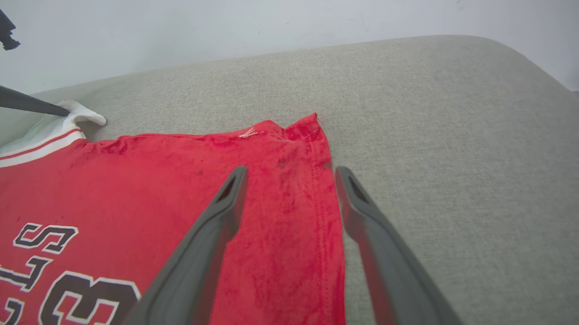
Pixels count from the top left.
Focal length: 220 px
<question>Tell me the distance between the camera and the spot at pixel (463, 98). Reply in plain English.</question>
<answer>Maybe 226 mm.</answer>
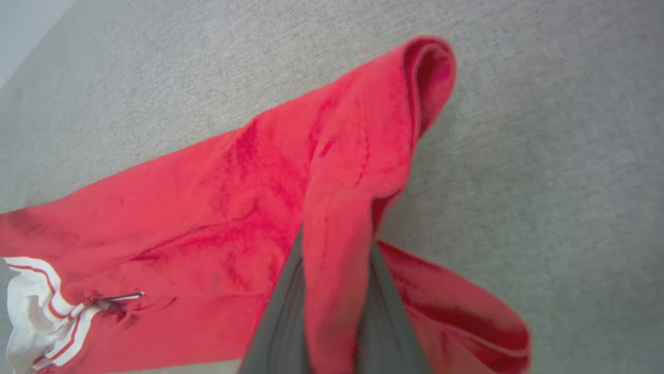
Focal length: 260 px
<question>Tell me the distance between the camera and the spot at pixel (143, 40). Reply in plain English.</question>
<answer>Maybe 213 mm.</answer>
